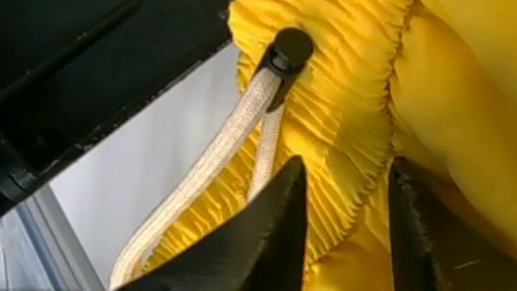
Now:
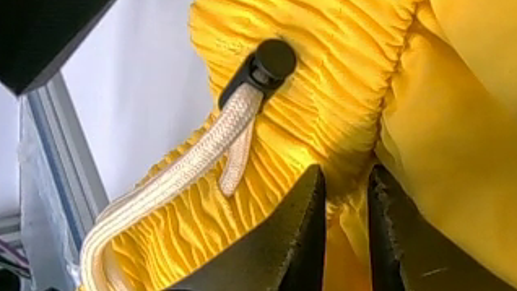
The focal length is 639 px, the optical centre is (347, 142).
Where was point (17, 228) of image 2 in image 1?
out of view
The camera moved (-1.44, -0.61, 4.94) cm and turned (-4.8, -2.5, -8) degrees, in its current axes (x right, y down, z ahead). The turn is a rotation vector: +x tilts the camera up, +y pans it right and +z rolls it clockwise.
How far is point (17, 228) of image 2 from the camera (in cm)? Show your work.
Same point in image 1: out of view, so can't triangulate
Estimated depth ≈ 60.9 cm
